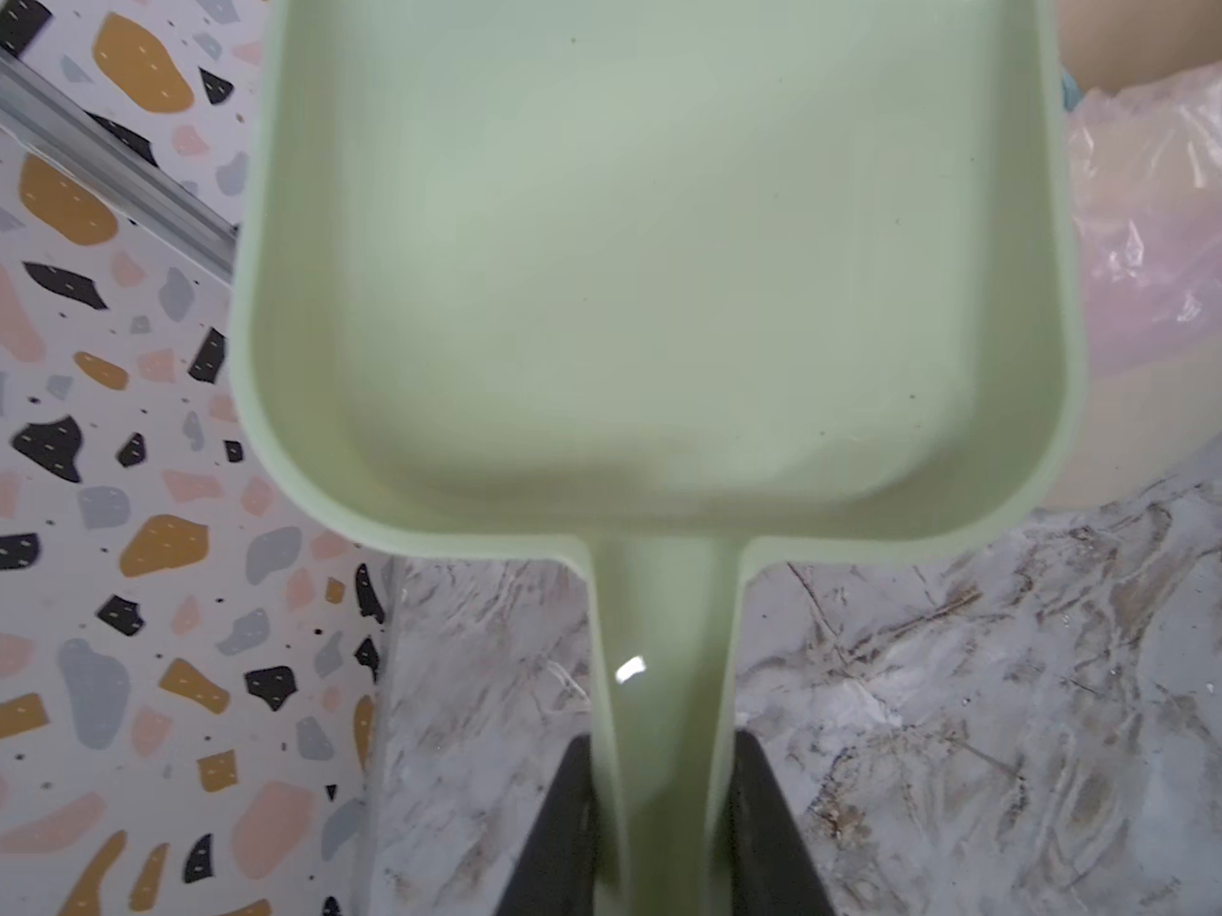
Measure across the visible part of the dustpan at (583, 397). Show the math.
Physical span ≈ 11.1 cm
Edge pixels: (233, 367), (1068, 440)
Span in the image = √((1068 − 233)² + (440 − 367)²) = 838 px
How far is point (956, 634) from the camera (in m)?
0.348
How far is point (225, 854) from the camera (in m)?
0.436
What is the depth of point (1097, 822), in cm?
28.7
